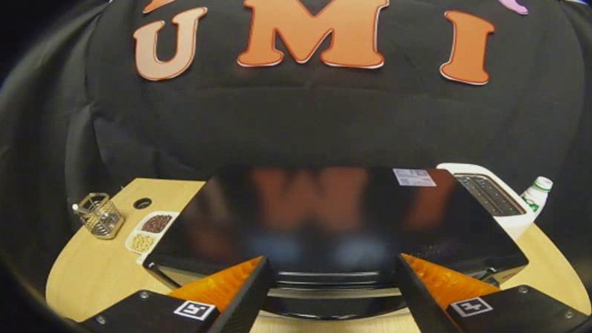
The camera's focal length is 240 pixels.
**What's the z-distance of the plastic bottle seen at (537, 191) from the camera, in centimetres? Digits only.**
29.7

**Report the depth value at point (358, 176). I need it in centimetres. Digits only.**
30.4

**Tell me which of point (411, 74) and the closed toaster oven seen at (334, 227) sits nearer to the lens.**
closed toaster oven seen at (334, 227)

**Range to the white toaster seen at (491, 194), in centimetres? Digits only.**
32.6

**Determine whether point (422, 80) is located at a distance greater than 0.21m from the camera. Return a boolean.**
True

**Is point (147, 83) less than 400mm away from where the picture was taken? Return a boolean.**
False

